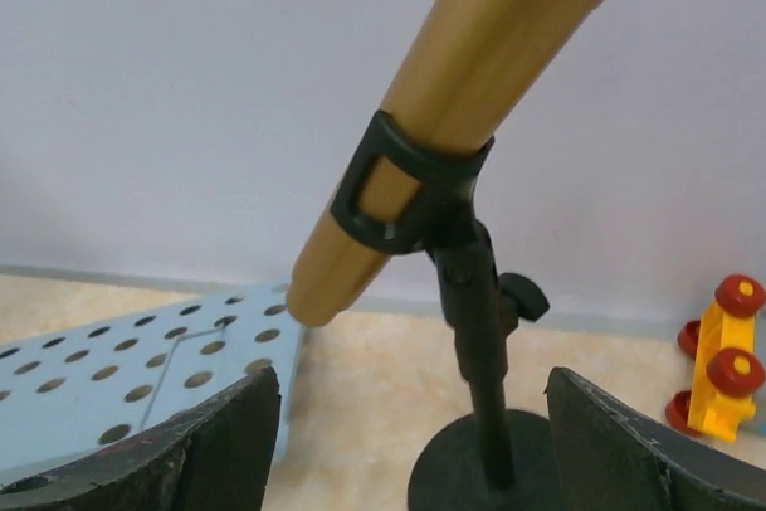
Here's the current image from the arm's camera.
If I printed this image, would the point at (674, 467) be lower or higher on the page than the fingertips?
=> lower
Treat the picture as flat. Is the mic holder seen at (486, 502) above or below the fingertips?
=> below
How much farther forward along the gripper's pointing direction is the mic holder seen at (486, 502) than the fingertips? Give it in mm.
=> 31 mm
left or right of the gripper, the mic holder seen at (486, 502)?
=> right
